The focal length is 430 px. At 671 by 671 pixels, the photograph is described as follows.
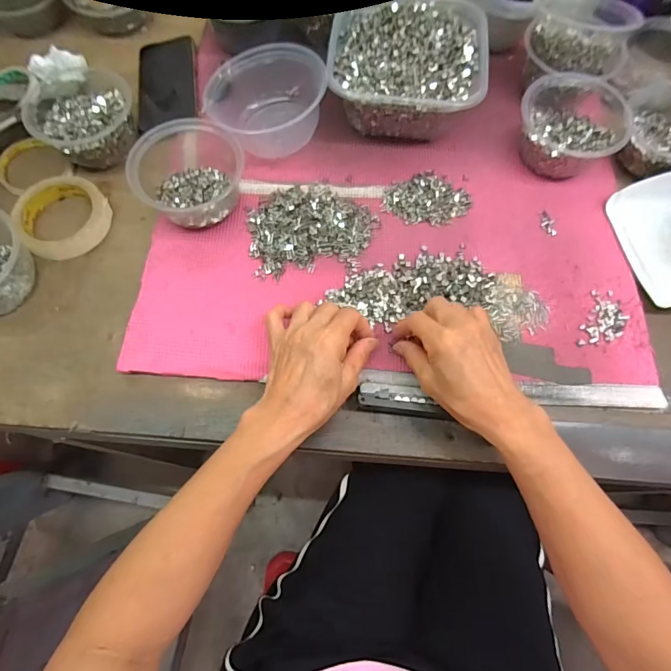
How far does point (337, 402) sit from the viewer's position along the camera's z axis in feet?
1.170

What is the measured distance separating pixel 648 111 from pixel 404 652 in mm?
680

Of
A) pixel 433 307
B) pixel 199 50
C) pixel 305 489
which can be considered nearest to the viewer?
pixel 433 307

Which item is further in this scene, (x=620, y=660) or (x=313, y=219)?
(x=313, y=219)

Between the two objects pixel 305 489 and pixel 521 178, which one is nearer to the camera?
pixel 521 178

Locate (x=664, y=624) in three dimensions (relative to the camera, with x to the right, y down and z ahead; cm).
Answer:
(21.5, 18.9, 27.9)

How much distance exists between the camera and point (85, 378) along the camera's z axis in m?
0.418

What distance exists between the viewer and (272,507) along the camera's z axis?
39.64 inches

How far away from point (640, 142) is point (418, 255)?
0.929 feet

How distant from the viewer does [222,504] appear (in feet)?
1.053

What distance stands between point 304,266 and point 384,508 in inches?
11.94

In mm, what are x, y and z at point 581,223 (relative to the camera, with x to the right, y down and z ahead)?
(273, -124, 473)

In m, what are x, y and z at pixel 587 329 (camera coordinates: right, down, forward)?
(0.254, -0.006, 0.431)

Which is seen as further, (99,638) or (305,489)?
(305,489)

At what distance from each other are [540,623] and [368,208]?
0.496 meters

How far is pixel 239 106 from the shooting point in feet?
1.673

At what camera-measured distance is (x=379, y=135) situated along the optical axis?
20.03 inches

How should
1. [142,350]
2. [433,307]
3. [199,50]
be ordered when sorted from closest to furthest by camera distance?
[433,307], [142,350], [199,50]

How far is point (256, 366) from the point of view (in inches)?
16.53

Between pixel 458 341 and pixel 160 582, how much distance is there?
281 millimetres

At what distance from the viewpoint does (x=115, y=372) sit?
0.420 meters

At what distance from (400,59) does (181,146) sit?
0.907ft

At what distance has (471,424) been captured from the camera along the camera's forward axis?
0.336 metres
